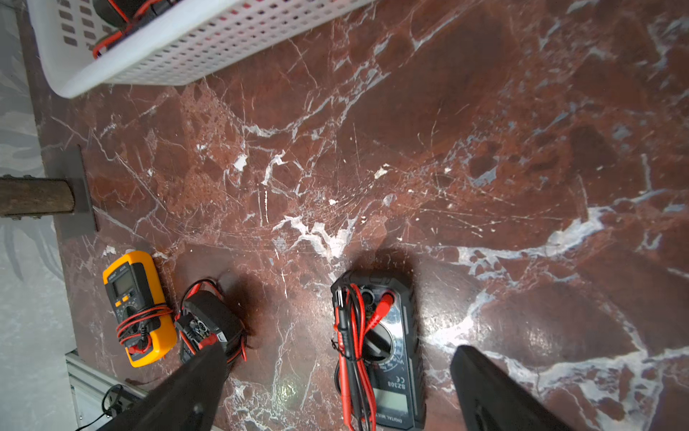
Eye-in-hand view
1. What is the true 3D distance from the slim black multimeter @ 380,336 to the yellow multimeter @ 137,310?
335 millimeters
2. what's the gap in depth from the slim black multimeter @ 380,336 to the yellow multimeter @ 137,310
135 millimeters
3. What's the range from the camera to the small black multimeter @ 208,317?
249 millimeters
